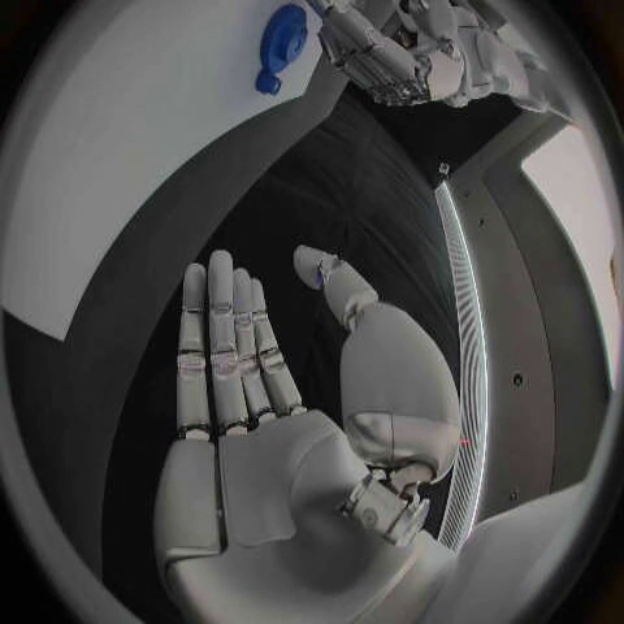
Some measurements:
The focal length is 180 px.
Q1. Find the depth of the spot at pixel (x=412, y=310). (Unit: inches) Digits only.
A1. 34.6

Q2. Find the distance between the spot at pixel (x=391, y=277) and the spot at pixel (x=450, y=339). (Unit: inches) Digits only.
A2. 30.6

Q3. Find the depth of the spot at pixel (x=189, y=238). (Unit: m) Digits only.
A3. 0.173

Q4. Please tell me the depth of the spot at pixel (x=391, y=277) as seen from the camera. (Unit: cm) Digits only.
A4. 84.6

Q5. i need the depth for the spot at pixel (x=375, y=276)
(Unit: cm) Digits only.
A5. 77.7

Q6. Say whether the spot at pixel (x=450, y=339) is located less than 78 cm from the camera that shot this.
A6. nope

